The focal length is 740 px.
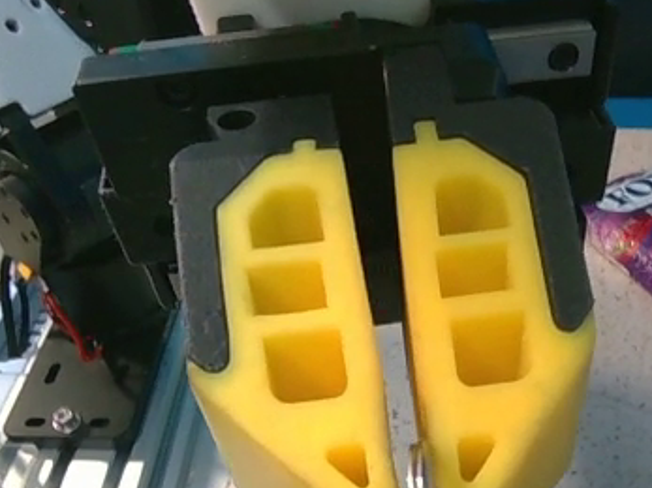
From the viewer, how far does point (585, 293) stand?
100mm

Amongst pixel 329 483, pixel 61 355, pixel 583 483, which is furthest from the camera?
pixel 61 355

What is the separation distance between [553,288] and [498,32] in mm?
59

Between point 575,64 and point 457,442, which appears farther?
point 575,64

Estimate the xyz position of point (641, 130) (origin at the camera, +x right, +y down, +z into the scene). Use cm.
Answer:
(27.5, -10.0, 62.7)

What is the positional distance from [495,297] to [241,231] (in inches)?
1.50

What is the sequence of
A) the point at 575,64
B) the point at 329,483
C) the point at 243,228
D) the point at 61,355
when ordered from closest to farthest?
the point at 329,483
the point at 243,228
the point at 575,64
the point at 61,355

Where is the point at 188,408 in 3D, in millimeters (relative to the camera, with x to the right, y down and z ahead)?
(-79, 95, 429)

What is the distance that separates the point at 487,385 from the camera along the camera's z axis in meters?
0.10

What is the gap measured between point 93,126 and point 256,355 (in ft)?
0.18

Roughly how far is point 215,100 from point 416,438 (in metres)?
0.29

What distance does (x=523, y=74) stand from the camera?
141 mm

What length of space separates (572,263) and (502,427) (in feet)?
0.09

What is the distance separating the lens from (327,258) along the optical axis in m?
0.11

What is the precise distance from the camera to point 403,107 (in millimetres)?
121

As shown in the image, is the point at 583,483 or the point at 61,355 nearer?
the point at 583,483

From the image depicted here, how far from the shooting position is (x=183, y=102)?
13.2 centimetres

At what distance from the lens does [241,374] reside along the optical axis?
0.328ft

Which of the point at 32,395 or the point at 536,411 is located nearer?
the point at 536,411

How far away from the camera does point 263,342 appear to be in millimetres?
102

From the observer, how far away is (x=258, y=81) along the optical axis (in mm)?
131

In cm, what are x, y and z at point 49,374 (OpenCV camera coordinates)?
(-15.8, 7.6, 43.9)

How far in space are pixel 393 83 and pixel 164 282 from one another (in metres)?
0.07
